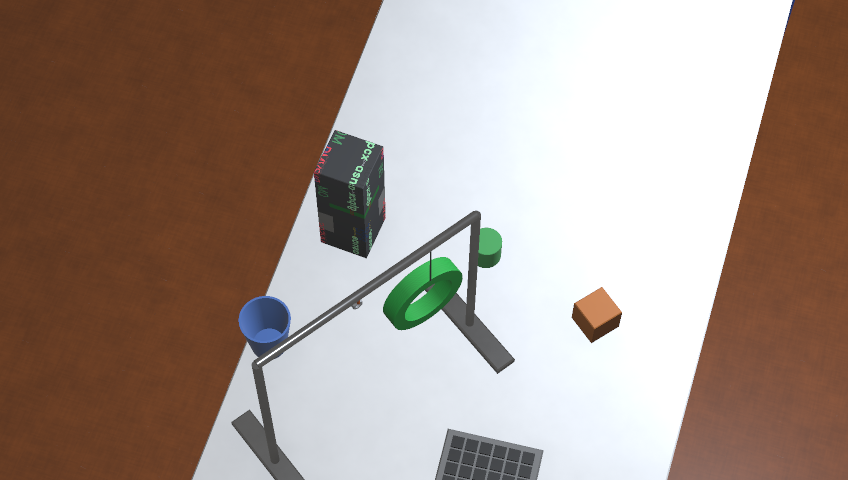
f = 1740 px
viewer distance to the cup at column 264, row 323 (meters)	2.38
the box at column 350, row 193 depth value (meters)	2.30
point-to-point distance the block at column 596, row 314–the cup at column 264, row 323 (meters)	0.45
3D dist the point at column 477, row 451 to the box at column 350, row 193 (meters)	0.38
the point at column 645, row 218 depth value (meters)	2.48
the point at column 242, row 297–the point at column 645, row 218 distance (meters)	1.07
